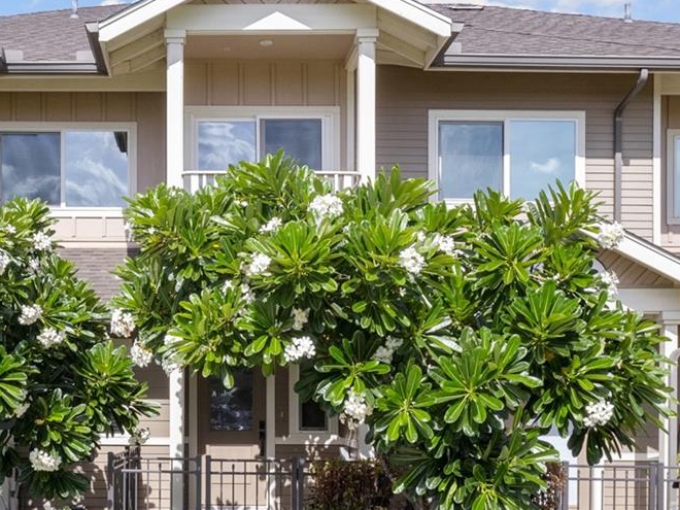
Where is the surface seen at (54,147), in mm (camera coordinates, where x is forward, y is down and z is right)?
(13911, -1572, -4156)

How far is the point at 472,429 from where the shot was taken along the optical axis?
26.2ft

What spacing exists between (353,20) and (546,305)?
5.86 meters

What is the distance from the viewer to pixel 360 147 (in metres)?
12.7

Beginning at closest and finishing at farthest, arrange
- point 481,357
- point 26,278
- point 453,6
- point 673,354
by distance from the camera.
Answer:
point 481,357 < point 26,278 < point 673,354 < point 453,6

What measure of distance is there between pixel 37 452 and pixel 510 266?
5.09 m

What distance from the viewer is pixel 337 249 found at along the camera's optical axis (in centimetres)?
810

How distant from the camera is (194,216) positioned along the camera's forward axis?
28.4 feet

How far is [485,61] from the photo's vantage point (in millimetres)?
13757

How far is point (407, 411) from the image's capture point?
800 cm

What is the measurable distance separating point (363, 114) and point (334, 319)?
16.0ft

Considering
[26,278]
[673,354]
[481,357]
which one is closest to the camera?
[481,357]

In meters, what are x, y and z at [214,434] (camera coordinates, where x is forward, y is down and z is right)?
(13.40, 2.49, -1.74)

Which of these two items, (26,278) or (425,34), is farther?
(425,34)

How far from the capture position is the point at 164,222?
863 centimetres

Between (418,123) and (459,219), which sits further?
(418,123)

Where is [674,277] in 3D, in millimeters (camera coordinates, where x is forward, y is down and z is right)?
(12248, 287, 3873)

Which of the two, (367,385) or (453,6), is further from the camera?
(453,6)

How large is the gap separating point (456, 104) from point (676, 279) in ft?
13.2

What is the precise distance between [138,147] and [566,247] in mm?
7248

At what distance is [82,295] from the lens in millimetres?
10332

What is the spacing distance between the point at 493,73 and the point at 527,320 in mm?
7006

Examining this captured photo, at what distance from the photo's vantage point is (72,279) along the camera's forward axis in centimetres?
1047
